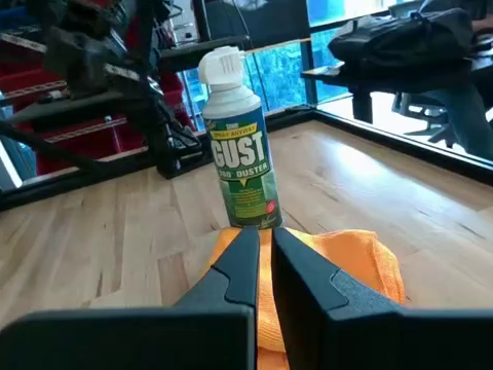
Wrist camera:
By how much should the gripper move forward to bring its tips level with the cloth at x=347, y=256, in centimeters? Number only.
17.0
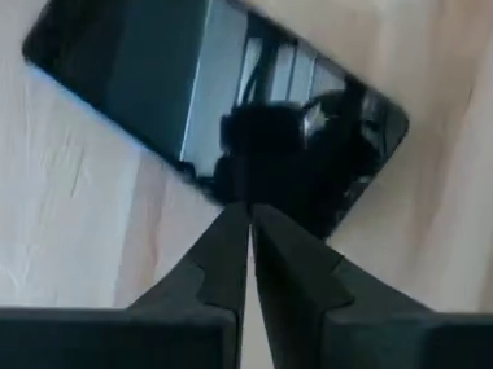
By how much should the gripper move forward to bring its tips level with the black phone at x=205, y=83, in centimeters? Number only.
7.9
